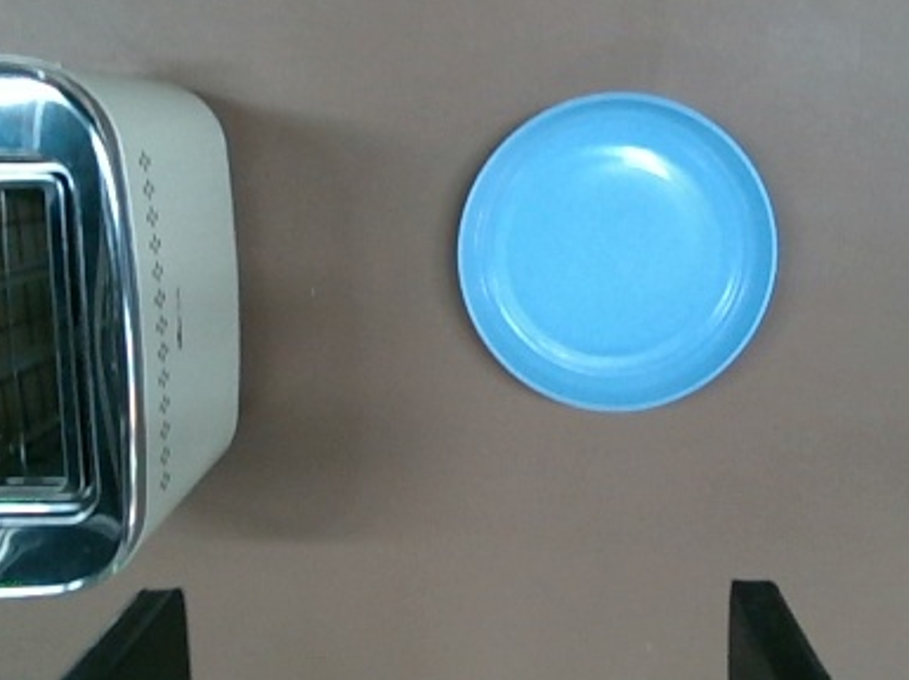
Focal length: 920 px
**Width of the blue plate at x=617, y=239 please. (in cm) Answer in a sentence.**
The blue plate at x=617, y=239 measures 19.8 centimetres across.

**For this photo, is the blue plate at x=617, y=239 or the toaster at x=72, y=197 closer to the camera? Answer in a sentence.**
The blue plate at x=617, y=239 and the toaster at x=72, y=197 differ in depth, and the closer of them is the toaster.

